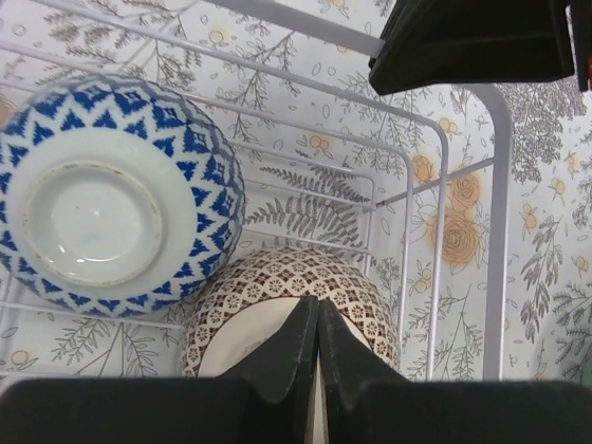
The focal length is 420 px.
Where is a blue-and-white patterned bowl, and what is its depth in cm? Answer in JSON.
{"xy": [119, 196], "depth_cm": 15.4}
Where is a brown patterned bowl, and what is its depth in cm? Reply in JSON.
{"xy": [253, 295], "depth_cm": 17.1}
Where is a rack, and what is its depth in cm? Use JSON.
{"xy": [326, 31], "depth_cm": 16.7}
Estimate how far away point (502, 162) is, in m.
0.19
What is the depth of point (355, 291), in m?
0.18
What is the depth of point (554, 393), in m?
0.03
